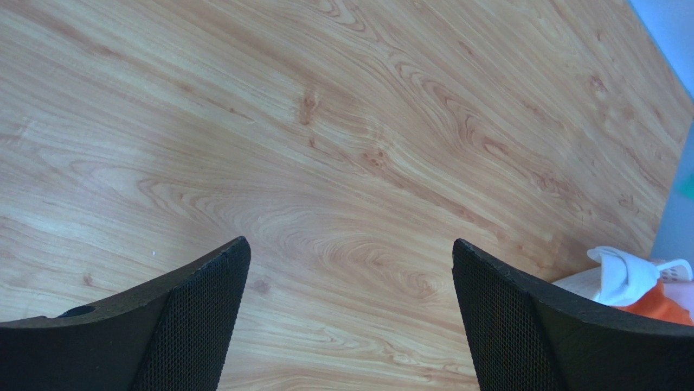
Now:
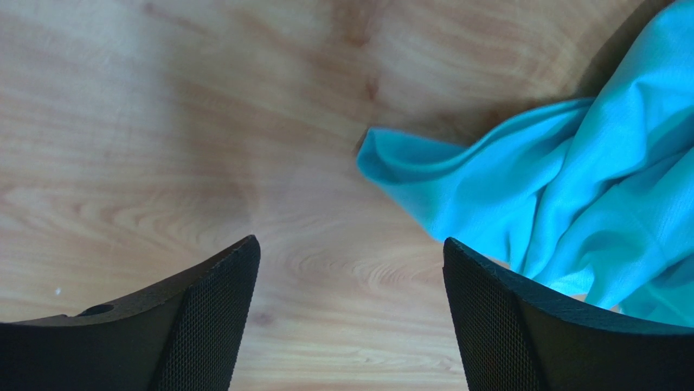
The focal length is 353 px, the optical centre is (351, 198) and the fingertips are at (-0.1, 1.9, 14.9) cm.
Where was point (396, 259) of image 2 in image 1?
[336, 240]
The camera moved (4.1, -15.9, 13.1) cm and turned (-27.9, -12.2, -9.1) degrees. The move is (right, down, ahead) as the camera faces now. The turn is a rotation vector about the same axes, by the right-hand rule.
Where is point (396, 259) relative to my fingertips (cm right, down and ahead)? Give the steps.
Same point in image 1: (336, 240)
Lens distortion: small
Without the rotation = (336, 240) rotated by (27.9, 12.2, 9.1) degrees = (422, 64)
Disparity in y = 64 − 259 = -195 px
Pixels from centre = 64 − 198 = -134 px
Depth = (focal length × move down − pixels from centre × move ahead) ÷ disparity = (353 × (-15.9) − (-134) × 13.1) ÷ (-195) = (-5612.7 − (-1755.4)) ÷ (-195) = -3857.3 ÷ (-195) = 19.8 cm
Right of the camera = (x − centre x) × depth ÷ focal length = (396 − 351) × 19.8 ÷ 353 = 2.5 cm
Down from the camera = (y − centre y) × depth ÷ focal length = (259 − 198) × 19.8 ÷ 353 = 3.4 cm
From the fingertips = (right, down, depth) − fingertips = (2.5, 3.4, 19.8) − (-0.1, 1.9, 14.9) = (2.6, 1.5, 4.9) cm
Between the fingers? no
